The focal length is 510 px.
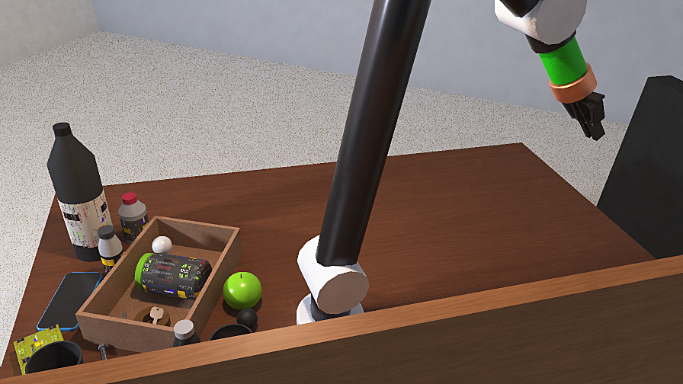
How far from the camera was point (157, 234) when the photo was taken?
116.0 cm

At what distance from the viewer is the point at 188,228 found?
114.5 cm

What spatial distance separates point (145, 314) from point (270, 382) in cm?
68.8

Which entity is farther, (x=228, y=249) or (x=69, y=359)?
(x=228, y=249)

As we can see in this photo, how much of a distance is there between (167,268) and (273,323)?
234mm

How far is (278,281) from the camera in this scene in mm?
1103

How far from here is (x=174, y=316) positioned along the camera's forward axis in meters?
1.005

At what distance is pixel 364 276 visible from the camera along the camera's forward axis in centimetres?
89.3

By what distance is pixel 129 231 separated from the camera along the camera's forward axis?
3.781 feet

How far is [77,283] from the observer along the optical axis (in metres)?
1.061

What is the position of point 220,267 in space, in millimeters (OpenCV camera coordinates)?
(-244, 153, 1036)

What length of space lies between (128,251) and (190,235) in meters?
0.144

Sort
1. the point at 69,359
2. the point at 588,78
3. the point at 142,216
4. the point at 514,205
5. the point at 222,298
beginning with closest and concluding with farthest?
the point at 69,359
the point at 588,78
the point at 222,298
the point at 142,216
the point at 514,205

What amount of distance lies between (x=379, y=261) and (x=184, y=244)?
0.449 m

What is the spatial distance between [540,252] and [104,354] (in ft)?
3.155

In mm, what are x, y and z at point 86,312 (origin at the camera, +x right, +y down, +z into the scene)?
(-461, 217, 925)

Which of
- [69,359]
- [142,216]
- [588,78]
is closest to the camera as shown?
[69,359]

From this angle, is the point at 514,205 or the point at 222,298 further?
the point at 514,205

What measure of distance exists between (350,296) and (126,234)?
1.876ft

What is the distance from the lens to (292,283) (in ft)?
3.612

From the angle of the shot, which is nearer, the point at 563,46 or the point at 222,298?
the point at 563,46

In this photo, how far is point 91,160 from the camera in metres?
1.031

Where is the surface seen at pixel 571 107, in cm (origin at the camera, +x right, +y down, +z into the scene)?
(44.8, -16.4, 99.9)
